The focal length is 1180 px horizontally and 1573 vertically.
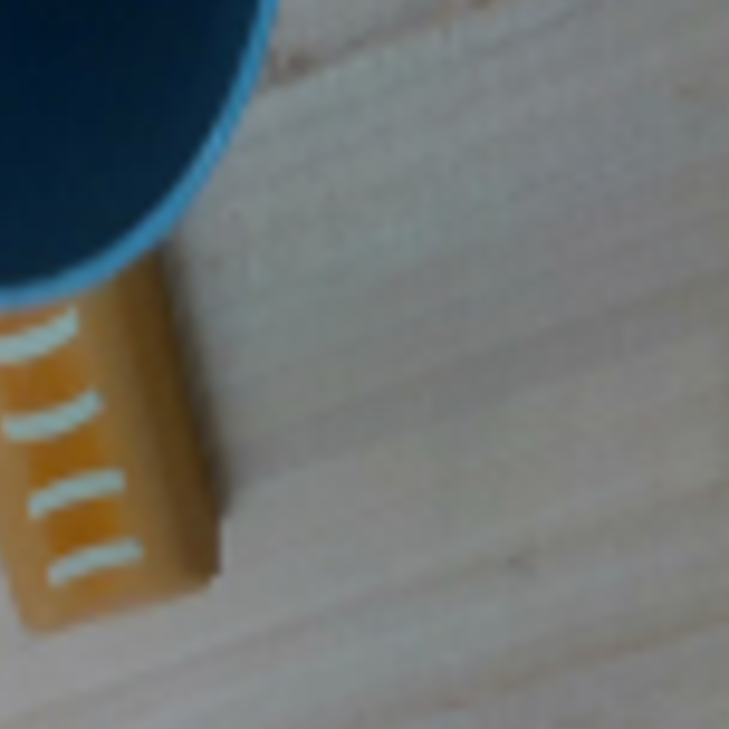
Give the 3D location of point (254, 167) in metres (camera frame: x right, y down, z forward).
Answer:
(-0.023, -0.030, 0.242)

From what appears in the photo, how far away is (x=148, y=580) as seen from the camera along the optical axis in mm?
254

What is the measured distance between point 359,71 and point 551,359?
0.070 meters

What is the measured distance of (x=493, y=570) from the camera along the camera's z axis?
295mm

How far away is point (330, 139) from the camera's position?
24.1 cm

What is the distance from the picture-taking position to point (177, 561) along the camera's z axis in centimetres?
25.6

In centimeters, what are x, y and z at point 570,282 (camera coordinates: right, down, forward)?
(4.5, -1.3, 26.2)

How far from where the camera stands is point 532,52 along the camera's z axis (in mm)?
237

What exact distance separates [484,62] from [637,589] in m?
0.117

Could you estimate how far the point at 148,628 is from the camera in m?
0.293

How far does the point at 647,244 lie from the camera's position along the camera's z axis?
25.9cm

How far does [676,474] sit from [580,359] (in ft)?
0.119

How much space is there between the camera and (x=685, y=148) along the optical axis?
0.250 meters

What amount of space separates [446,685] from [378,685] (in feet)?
0.057

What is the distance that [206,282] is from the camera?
0.252 m

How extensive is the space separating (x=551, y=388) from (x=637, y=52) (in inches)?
2.44

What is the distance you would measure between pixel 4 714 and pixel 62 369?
0.104 meters

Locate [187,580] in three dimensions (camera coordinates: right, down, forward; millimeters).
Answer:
(-39, 35, 258)
